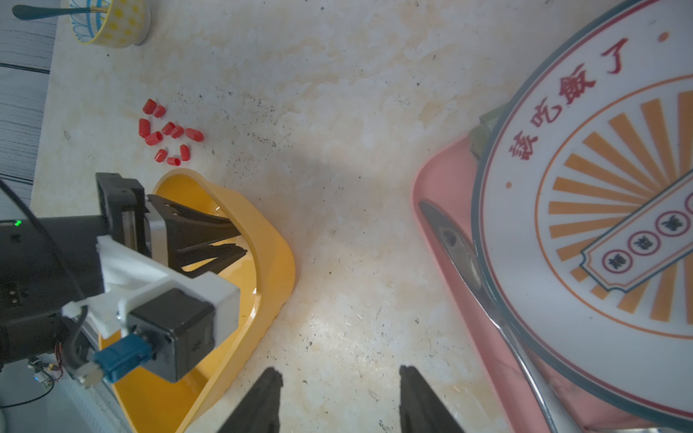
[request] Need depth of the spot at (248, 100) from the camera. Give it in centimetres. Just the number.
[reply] 28.2
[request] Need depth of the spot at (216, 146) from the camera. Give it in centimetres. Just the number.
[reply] 29.9
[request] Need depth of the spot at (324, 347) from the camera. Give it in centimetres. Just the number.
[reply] 23.0
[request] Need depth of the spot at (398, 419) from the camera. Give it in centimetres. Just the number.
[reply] 20.0
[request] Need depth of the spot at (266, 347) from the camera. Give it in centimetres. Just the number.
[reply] 25.6
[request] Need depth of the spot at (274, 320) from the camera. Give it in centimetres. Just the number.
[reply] 25.4
